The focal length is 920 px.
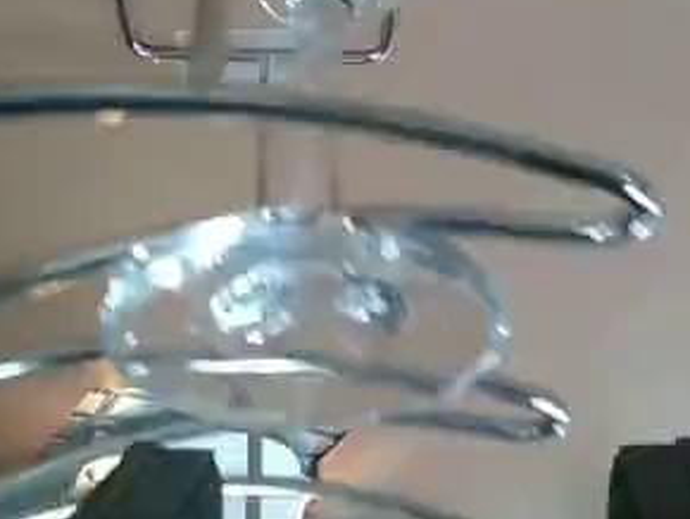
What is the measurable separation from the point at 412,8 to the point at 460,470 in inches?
20.41

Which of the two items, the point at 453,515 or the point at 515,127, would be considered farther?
the point at 453,515

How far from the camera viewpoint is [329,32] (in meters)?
0.421

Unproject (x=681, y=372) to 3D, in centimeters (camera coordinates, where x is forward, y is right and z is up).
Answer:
(70.7, 26.5, -9.0)

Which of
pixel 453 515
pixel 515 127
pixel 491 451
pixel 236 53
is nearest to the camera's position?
pixel 236 53

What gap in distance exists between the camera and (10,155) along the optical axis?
483 mm

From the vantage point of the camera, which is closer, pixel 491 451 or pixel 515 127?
pixel 515 127

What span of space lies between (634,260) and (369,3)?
0.271m

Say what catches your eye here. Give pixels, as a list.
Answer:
- holder (510, 148)
- goblet (296, 301)

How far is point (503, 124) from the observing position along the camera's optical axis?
473mm

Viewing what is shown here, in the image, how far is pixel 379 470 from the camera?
2.677ft

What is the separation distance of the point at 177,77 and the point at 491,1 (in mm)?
151

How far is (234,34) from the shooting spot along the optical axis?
420mm

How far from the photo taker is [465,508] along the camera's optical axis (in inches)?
35.51

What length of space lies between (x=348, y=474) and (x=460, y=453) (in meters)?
0.098

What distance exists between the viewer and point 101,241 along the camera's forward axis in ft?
1.780

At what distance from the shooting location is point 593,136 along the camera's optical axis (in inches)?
19.05

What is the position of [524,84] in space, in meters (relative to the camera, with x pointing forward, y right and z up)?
(0.451, 0.090, 0.088)
